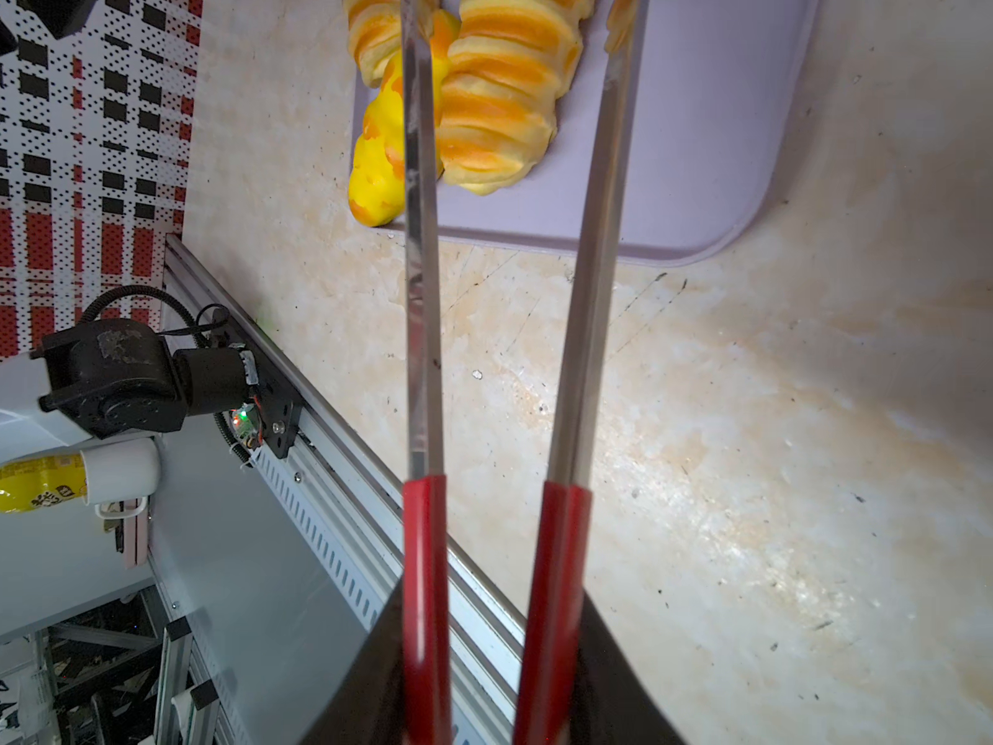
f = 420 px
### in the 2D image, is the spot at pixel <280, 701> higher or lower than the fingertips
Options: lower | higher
lower

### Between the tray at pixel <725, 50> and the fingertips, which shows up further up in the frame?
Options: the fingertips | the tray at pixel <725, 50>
the tray at pixel <725, 50>

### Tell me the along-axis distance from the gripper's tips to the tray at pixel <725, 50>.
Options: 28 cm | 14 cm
14 cm

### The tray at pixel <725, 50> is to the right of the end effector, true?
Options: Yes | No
Yes

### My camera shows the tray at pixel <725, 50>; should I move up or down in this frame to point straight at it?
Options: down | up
up

